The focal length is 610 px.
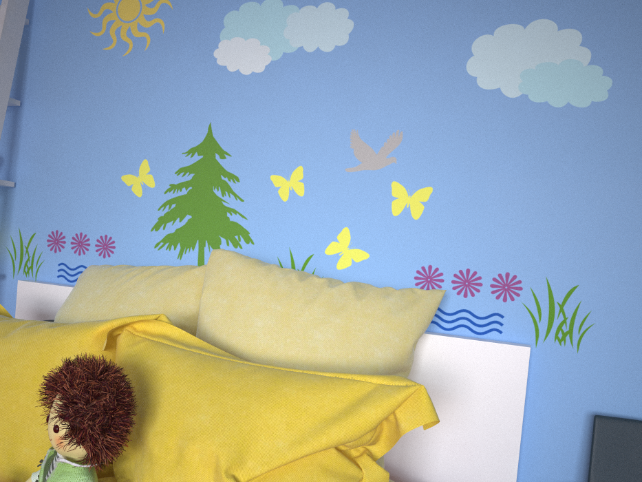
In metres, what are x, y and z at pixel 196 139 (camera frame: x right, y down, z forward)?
(-0.37, -0.30, 1.83)

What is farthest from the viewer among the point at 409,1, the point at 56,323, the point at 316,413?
the point at 409,1

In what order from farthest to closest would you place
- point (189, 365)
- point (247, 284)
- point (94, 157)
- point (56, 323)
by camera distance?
1. point (94, 157)
2. point (247, 284)
3. point (56, 323)
4. point (189, 365)

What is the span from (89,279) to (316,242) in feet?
2.05

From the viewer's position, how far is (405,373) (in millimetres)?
1380

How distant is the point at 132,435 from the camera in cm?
108

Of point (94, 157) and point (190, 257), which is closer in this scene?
point (190, 257)

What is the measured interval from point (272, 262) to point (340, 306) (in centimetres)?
42

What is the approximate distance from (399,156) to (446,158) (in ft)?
0.41

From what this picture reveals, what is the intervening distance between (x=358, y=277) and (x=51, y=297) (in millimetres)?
967

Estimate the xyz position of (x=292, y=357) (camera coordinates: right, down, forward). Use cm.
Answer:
(-6, 25, 128)

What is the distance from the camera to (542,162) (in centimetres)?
151

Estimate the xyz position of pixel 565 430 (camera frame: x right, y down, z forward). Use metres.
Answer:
(0.59, 0.46, 1.46)

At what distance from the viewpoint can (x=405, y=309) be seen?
140 cm

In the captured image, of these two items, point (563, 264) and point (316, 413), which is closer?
point (316, 413)

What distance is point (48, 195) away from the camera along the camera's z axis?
6.58 feet

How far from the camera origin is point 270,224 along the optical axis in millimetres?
1742

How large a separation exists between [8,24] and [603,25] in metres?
1.73

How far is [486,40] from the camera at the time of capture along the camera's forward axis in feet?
5.16

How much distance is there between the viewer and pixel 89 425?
0.91 metres

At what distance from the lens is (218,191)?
1801mm

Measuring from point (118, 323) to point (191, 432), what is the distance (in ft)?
1.15
